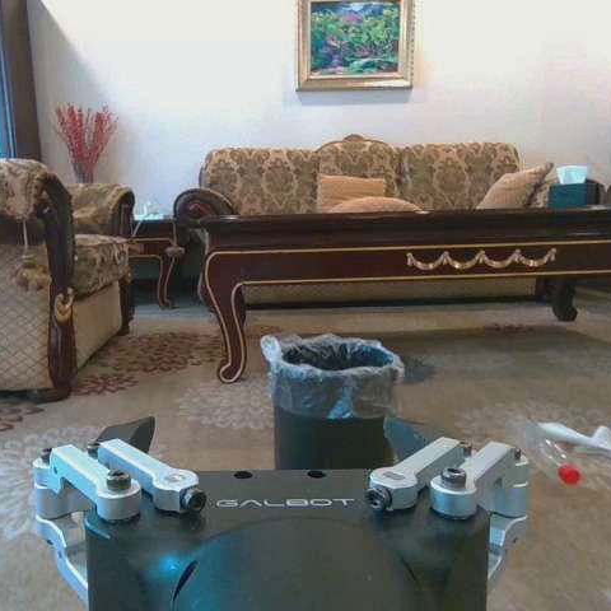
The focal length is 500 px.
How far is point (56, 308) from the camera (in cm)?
141.9
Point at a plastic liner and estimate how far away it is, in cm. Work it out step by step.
Location: (323, 376)
Endpoints: (269, 378), (402, 375)
Span in pixels = sqrt((402 - 269)^2 + (378 - 375)^2) = 133 px
True span ≈ 21.7 cm
Distance = focal length * true span / span in pixels = 500 * 21.7 / 133 = 81.6 cm
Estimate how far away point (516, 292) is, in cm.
277.7
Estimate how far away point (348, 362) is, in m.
0.983
